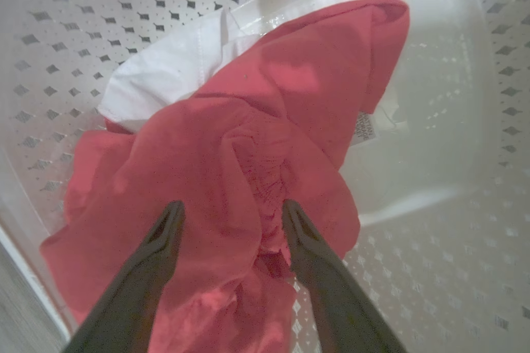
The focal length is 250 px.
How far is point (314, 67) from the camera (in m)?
0.135
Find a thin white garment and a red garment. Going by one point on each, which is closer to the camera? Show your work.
Thin white garment: pixel (163, 73), depth ≈ 16.1 cm
Red garment: pixel (273, 112), depth ≈ 13.2 cm
Comparison: 13.2 < 16.1
Closer: red garment
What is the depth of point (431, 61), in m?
0.156
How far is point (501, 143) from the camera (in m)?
0.138
